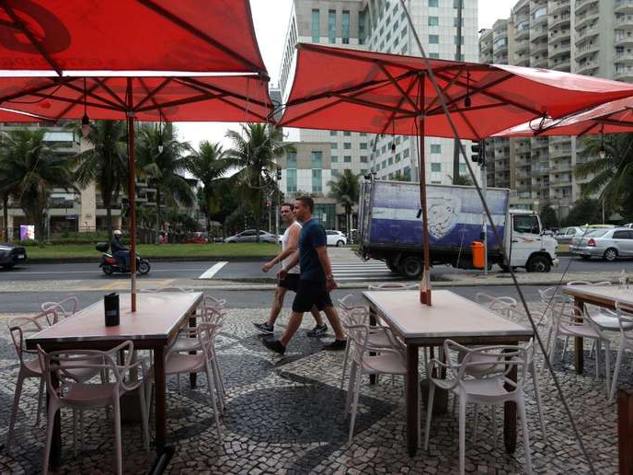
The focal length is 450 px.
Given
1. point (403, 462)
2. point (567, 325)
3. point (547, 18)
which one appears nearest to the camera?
point (403, 462)

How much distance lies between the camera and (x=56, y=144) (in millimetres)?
30725

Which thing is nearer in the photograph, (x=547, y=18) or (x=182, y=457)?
(x=182, y=457)

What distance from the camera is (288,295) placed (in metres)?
10.4

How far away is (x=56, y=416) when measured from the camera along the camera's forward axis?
309 cm

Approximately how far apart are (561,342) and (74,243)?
3537cm

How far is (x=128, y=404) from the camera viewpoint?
369 cm

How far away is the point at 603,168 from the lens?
100 feet

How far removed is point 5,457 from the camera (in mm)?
3135

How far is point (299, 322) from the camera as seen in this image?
17.2ft

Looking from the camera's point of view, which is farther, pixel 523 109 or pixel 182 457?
pixel 523 109

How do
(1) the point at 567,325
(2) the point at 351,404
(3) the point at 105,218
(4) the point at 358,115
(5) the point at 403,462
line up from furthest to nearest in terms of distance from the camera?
(3) the point at 105,218 > (4) the point at 358,115 > (1) the point at 567,325 > (2) the point at 351,404 > (5) the point at 403,462

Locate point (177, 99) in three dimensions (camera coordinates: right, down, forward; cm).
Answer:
(-153, -151, 491)

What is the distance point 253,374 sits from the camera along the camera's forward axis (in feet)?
15.9

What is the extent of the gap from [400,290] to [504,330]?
2.09m

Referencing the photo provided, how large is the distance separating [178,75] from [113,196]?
35.7m

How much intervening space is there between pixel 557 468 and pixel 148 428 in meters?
2.87

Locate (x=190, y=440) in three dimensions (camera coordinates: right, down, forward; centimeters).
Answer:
(-95, 154, 340)

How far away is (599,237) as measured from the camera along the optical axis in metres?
20.3

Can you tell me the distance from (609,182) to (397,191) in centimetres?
2070

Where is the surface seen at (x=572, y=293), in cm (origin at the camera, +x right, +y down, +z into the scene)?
(287, 62, 513)

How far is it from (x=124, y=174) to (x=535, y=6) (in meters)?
69.6

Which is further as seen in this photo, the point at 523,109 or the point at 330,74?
the point at 523,109
